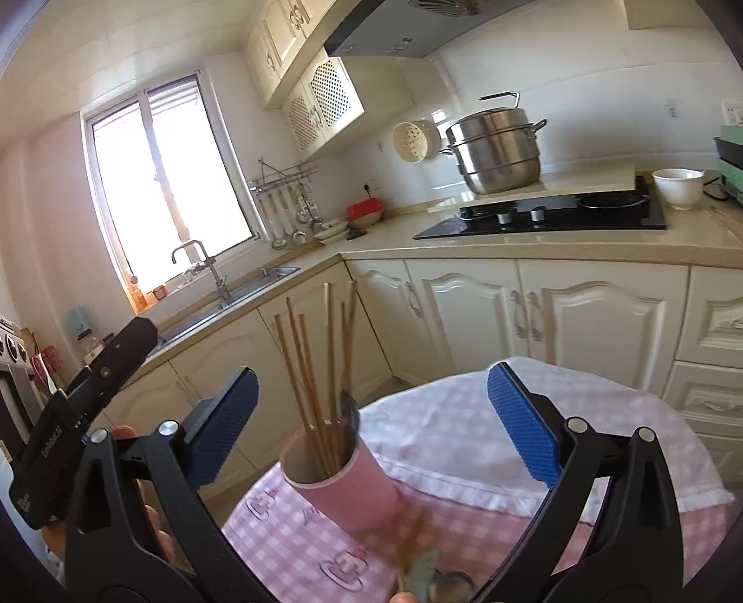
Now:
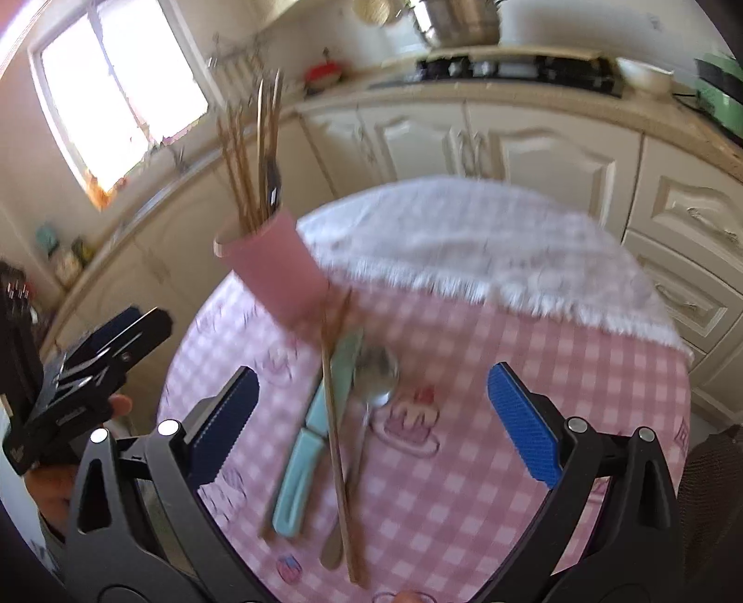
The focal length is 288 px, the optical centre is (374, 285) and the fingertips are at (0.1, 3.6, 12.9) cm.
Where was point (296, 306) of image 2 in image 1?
[366, 522]
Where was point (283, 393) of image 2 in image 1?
[352, 597]
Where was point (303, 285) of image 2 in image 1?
[376, 508]
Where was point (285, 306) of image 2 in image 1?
[355, 523]
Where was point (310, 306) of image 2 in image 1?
[381, 522]
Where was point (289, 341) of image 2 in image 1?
[357, 551]
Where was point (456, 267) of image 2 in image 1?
[530, 484]
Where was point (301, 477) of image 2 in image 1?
out of view
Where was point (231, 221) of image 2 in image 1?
[296, 436]
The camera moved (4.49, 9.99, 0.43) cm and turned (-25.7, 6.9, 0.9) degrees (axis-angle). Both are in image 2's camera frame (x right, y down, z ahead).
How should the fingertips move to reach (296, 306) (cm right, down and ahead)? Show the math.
Same point in image 1: (366, 522)
Lens distortion: too large to triangulate
Depth by eye ≈ 28.4 cm
Right of the camera ≈ -7.9 cm
Down from the camera ≈ 2.1 cm
From the fingertips = (right, down, depth) − fingertips = (-7.9, 2.1, 28.4) − (0.1, 3.6, 12.9) = (-8.0, -1.5, 15.5) cm
Would the fingertips close on that exact spot? no
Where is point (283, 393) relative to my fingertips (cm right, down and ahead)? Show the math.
Same point in image 1: (352, 597)
Lens distortion: too large to triangulate
Depth by eye ≈ 24.0 cm
Right of the camera ≈ -8.3 cm
Down from the camera ≈ 9.9 cm
From the fingertips = (right, down, depth) − fingertips = (-8.3, 9.9, 24.0) − (0.1, 3.6, 12.9) = (-8.4, 6.3, 11.1) cm
Would the fingertips close on that exact spot? no
